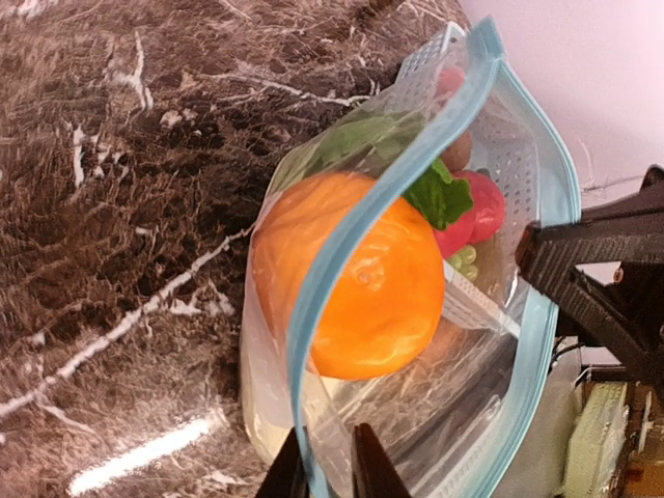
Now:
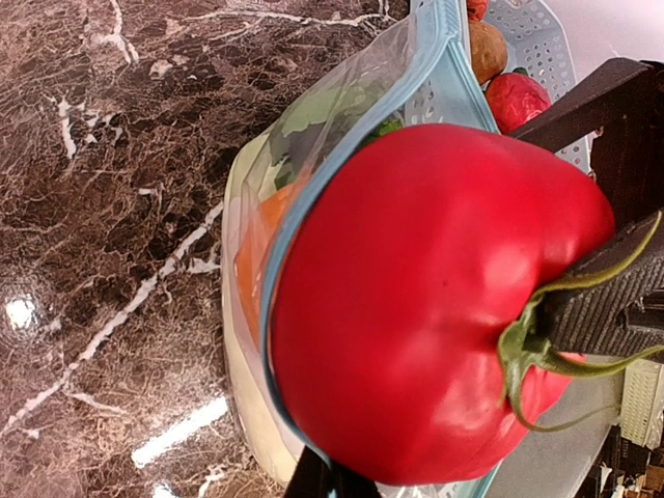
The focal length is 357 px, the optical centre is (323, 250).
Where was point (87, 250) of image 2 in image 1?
[80, 274]
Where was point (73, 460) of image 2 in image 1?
[33, 469]
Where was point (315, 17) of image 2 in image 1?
[313, 92]
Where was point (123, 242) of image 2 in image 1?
[115, 273]
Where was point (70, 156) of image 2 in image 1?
[77, 183]
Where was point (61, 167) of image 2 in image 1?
[67, 191]
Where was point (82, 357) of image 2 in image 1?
[59, 372]
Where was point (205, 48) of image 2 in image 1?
[213, 107]
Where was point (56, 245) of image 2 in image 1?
[51, 263]
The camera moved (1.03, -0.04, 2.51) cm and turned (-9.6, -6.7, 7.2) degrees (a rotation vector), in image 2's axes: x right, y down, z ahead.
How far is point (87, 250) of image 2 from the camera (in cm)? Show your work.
In image 1: (80, 274)
Lens distortion: too large to triangulate
Depth by eye ≈ 17.0 cm
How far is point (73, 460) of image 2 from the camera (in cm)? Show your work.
In image 1: (33, 469)
Lens distortion: too large to triangulate
Depth by eye ≈ 15.1 cm
